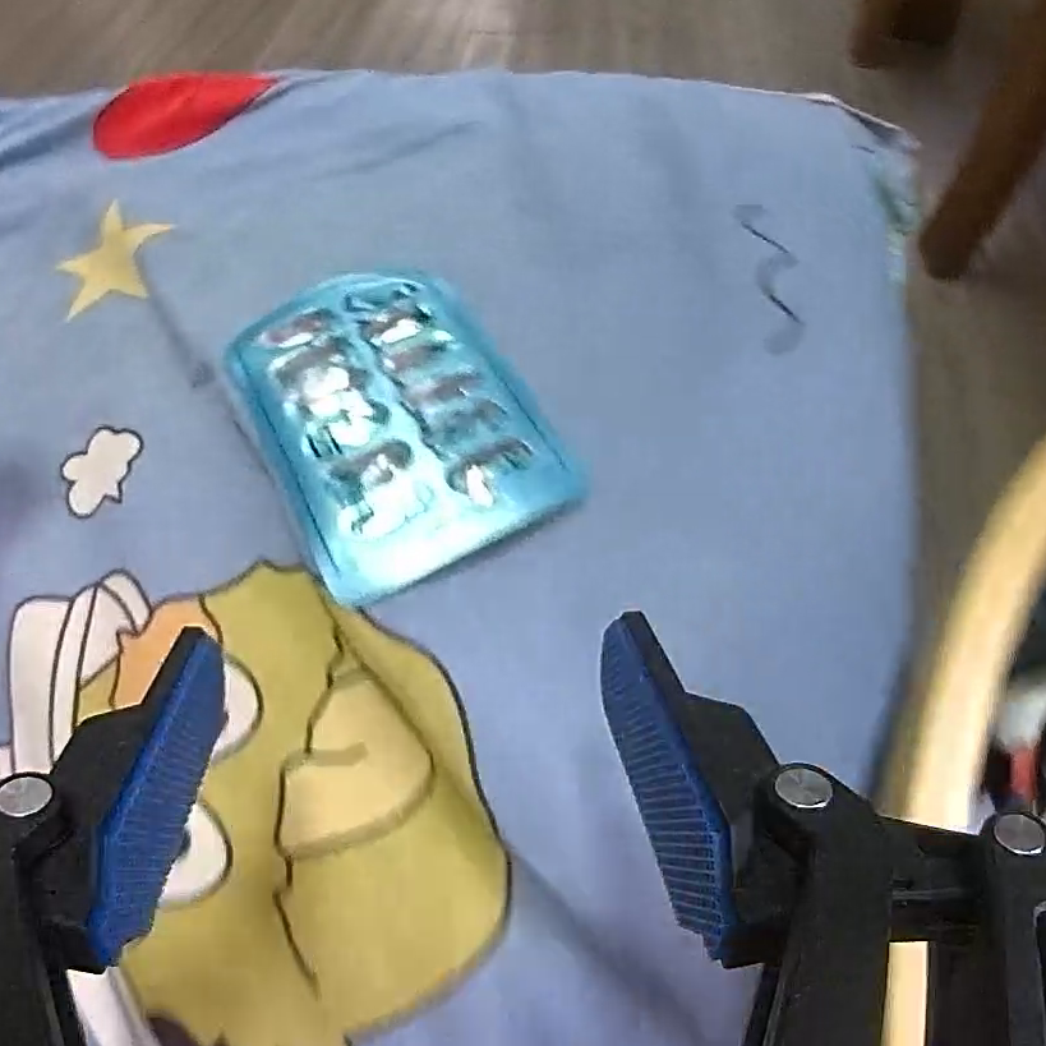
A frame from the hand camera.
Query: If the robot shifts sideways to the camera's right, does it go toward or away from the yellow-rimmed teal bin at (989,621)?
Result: toward
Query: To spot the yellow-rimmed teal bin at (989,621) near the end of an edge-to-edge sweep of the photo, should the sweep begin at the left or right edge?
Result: left
